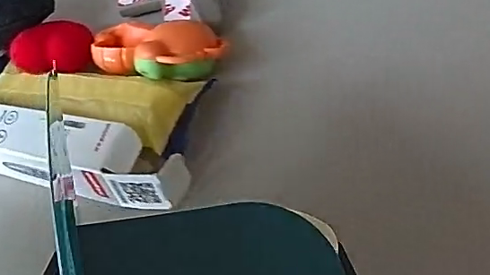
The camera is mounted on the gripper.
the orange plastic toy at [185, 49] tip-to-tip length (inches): 2.7
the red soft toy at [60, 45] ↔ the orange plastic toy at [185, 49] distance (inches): 3.0
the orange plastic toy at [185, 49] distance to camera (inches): 10.1
